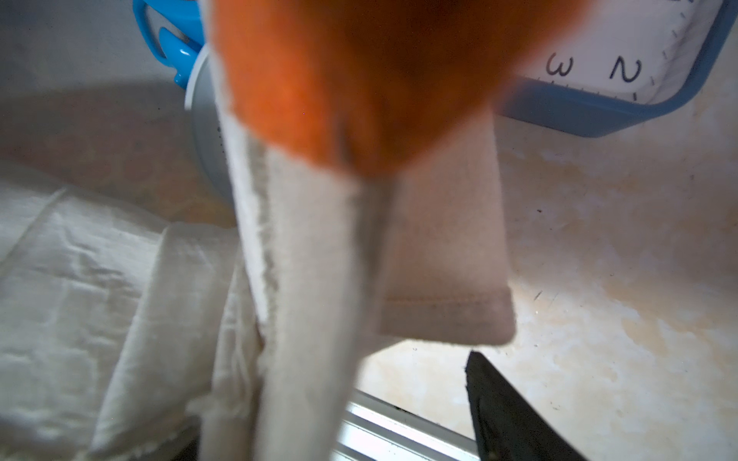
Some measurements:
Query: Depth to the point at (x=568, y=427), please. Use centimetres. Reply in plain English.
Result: About 17.0 centimetres.
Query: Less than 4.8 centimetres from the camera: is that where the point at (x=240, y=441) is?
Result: no
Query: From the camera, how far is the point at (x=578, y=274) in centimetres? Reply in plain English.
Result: About 15.8 centimetres from the camera.
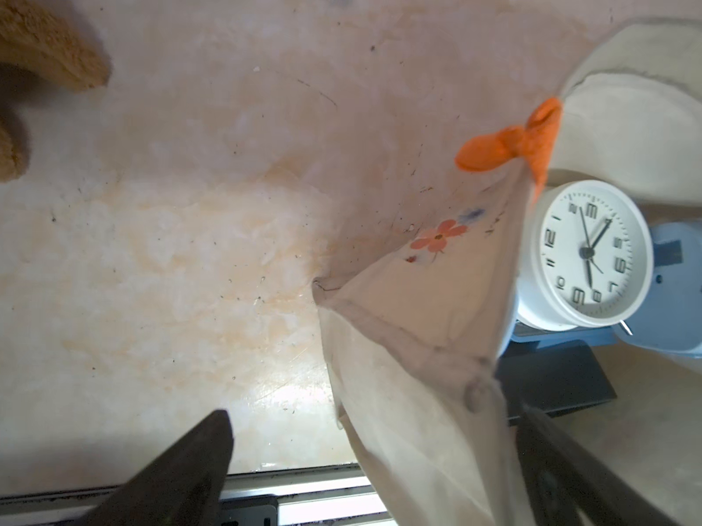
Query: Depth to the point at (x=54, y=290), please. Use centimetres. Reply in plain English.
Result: About 29.3 centimetres.
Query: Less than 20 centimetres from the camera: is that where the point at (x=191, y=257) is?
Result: no
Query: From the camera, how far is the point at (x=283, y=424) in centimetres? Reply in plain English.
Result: About 31.8 centimetres from the camera.
